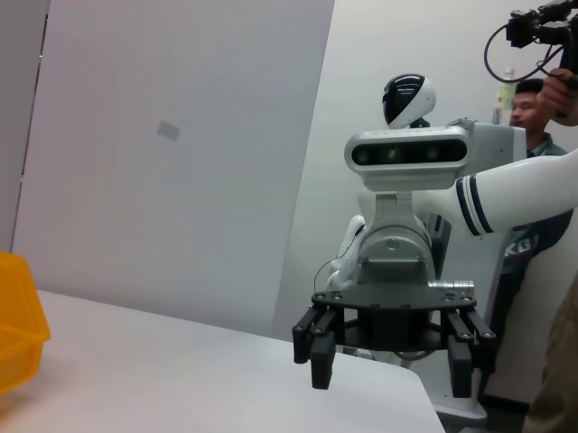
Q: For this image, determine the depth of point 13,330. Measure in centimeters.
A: 47.0cm
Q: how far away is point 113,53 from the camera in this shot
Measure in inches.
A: 31.2in
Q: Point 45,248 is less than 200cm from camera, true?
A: yes
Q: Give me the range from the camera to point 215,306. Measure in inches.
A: 32.6in
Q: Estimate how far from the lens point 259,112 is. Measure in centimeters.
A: 79.9cm
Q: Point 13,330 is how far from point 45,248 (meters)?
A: 0.376m
